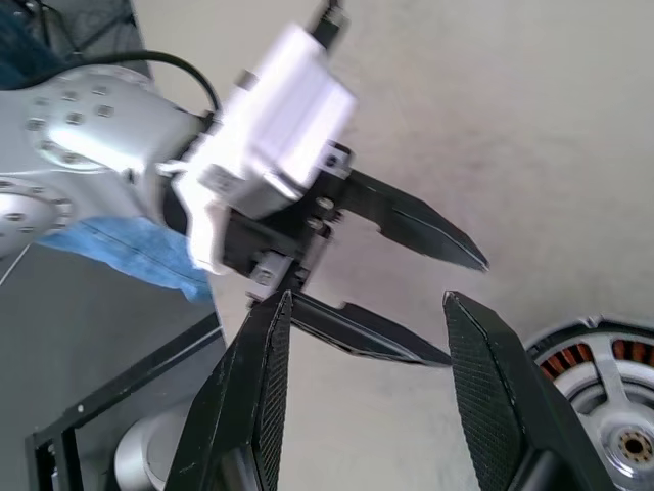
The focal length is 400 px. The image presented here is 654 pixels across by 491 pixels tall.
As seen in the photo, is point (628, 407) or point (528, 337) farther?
point (528, 337)

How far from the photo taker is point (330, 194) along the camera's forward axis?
6.43 inches

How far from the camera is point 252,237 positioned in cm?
15.2

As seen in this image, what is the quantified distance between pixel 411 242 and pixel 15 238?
0.606 feet

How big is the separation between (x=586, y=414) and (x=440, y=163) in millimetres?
144

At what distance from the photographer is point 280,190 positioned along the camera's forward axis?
0.392ft

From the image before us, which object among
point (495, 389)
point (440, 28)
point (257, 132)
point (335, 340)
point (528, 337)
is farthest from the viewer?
point (440, 28)

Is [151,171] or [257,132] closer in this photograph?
[257,132]

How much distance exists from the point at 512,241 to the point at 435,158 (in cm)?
6.8

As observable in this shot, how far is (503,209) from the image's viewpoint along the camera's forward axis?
8.41 inches

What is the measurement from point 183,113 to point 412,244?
0.368 ft

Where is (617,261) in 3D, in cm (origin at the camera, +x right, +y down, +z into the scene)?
(13.8, 0.8, 18.6)

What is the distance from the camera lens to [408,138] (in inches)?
9.91

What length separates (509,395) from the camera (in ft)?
0.212

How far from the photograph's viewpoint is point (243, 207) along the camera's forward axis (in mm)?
131

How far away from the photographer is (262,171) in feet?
0.365

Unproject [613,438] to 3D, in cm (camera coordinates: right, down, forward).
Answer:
(10.8, 7.2, 14.8)

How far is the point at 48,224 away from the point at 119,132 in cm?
7.0

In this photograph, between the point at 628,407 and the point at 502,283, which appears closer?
the point at 628,407

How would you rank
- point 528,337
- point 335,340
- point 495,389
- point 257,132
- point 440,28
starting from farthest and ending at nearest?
1. point 440,28
2. point 528,337
3. point 335,340
4. point 257,132
5. point 495,389

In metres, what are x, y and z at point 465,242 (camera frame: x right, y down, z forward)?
(0.057, -0.001, 0.160)

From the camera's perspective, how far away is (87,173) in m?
0.162

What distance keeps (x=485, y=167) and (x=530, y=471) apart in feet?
0.643
